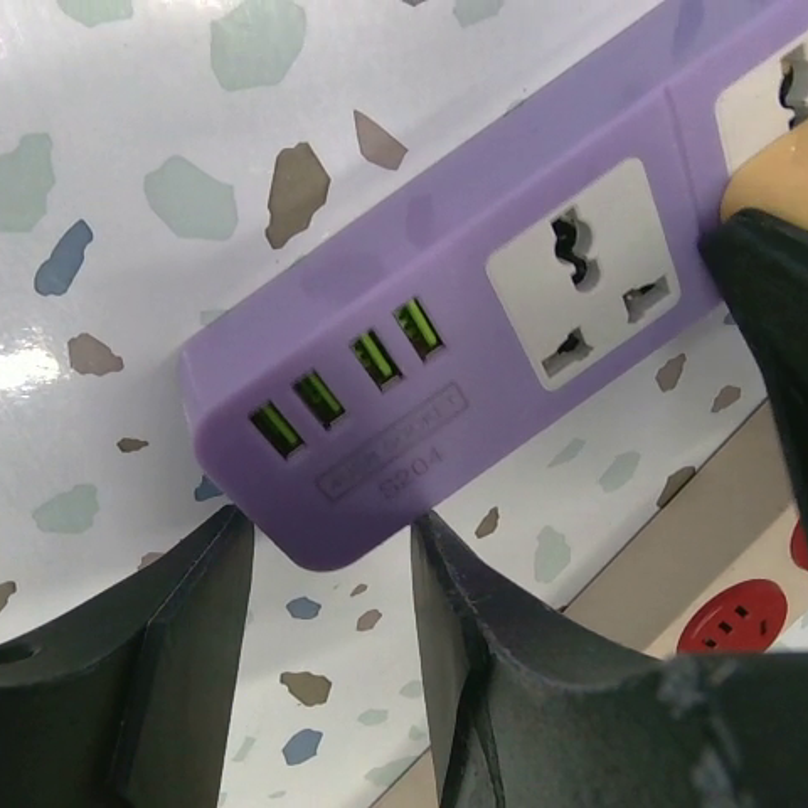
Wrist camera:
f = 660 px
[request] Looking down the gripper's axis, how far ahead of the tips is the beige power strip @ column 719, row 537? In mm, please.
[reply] 14 millimeters
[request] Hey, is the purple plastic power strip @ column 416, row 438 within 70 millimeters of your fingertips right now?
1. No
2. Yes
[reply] 2
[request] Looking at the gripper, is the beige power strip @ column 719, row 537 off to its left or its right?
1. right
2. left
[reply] 1
